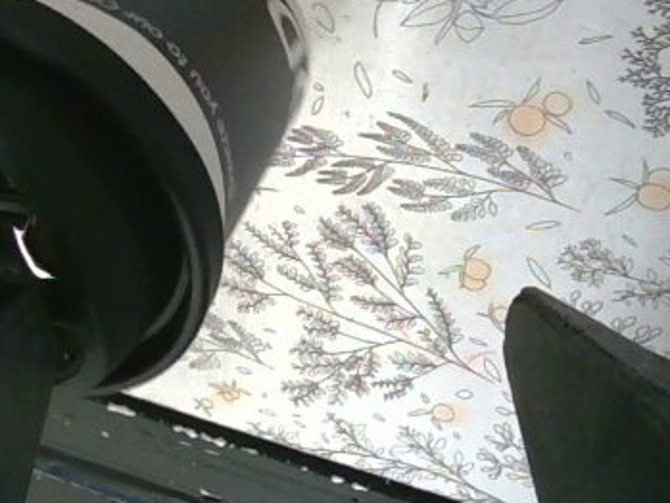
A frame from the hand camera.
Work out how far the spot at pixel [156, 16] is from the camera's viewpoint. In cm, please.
16.4
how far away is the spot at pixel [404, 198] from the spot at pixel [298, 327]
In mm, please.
77
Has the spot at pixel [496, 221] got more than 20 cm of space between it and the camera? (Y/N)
Y
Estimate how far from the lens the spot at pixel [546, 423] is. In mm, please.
129
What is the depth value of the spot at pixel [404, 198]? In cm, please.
30.2
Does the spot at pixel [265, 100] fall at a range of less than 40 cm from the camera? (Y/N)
Y
